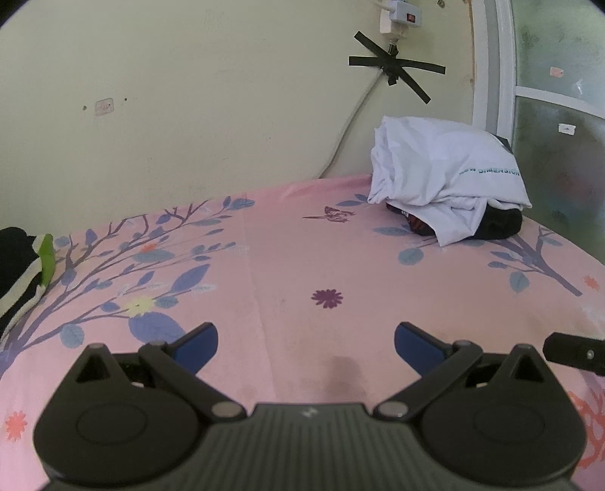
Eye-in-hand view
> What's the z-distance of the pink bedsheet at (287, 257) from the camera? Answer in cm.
It's 30.0 centimetres away.
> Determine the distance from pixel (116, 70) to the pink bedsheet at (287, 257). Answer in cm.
About 39.9 centimetres, straight-line.
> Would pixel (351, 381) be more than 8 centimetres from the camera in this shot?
yes
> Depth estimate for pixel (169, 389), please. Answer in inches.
Pixel (169, 389) sits about 2.7 inches away.
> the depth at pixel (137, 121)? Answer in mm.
Looks like 340 millimetres.
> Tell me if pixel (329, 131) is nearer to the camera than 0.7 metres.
yes
